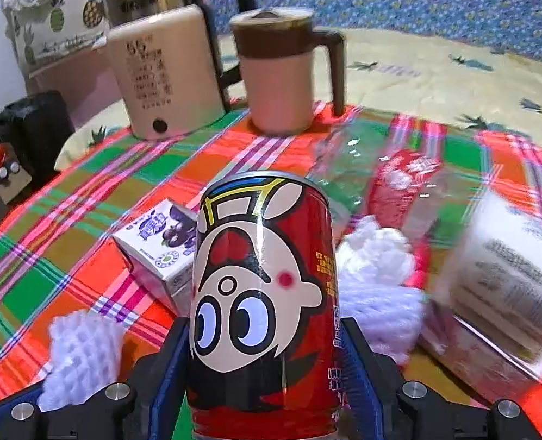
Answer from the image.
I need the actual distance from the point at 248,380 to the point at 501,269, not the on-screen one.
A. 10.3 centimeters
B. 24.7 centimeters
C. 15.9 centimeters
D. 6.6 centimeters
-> A
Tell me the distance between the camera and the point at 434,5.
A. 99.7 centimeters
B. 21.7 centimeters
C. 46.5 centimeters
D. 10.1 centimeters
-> A
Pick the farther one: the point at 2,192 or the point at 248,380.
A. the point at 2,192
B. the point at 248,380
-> A
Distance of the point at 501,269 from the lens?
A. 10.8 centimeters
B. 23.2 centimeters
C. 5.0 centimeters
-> A
